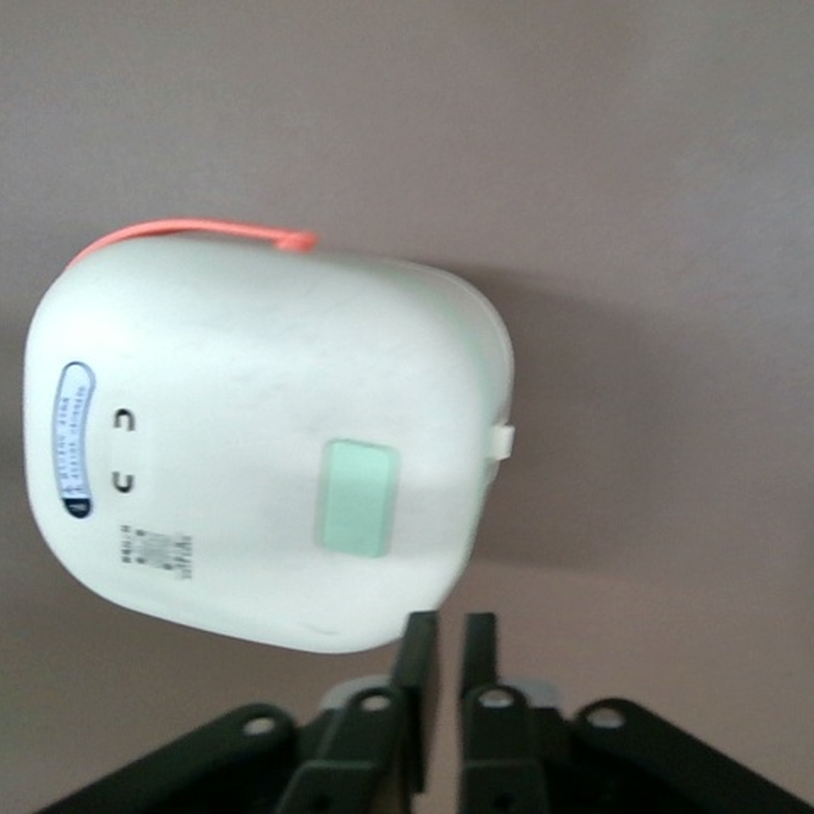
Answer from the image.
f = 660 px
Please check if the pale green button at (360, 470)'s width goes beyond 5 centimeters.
No.

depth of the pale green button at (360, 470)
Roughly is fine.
Its depth is about 9 inches.

